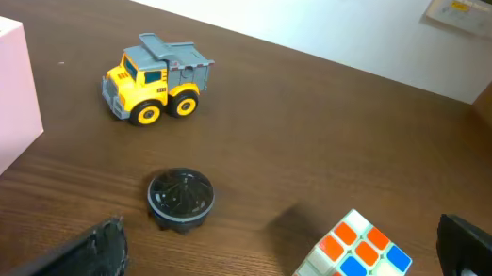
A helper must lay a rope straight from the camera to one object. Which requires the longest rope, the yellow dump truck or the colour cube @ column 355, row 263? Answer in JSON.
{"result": "the yellow dump truck"}

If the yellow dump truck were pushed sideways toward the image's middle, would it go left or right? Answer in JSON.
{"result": "right"}

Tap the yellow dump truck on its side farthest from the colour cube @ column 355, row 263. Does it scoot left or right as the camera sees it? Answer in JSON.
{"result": "right"}

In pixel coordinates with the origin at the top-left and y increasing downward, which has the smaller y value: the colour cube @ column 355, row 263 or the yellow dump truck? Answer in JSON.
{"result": "the yellow dump truck"}

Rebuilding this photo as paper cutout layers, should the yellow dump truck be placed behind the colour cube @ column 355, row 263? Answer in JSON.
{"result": "yes"}

